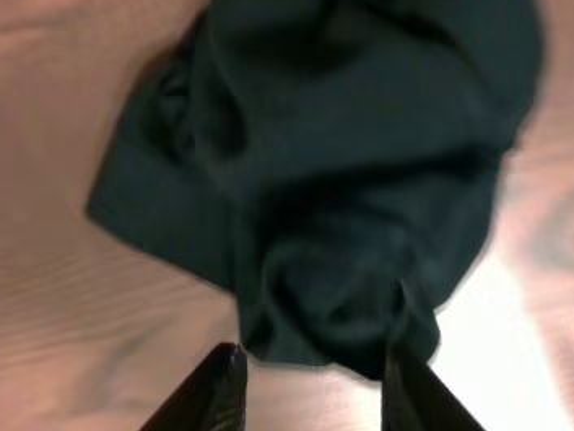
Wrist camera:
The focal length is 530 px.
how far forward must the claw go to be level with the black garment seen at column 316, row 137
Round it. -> Something like 7 inches.
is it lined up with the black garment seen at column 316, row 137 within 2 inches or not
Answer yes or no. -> Yes
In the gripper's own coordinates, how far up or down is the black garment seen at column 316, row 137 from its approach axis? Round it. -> You'd move 1 inch down.
